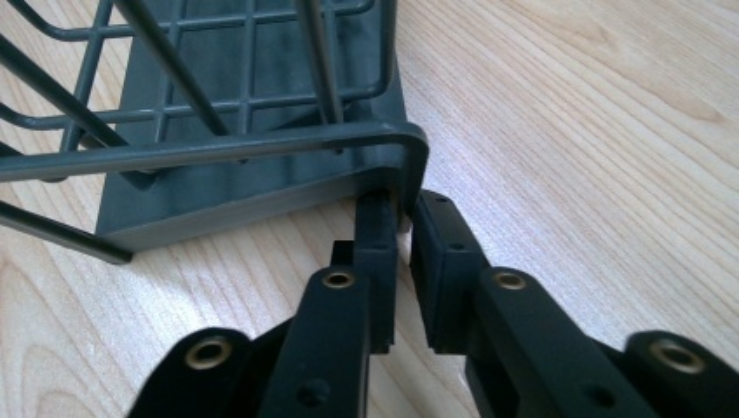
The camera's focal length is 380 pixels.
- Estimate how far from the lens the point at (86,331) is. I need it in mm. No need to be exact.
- ~113mm
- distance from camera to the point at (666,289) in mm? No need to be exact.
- ~112mm
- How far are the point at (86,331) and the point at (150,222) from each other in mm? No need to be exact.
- ~51mm
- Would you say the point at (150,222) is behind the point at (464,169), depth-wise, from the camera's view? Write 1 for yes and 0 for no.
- 0
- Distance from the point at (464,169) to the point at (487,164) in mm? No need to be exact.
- ~8mm
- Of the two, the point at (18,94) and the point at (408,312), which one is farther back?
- the point at (18,94)
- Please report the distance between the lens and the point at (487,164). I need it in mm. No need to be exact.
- ~129mm
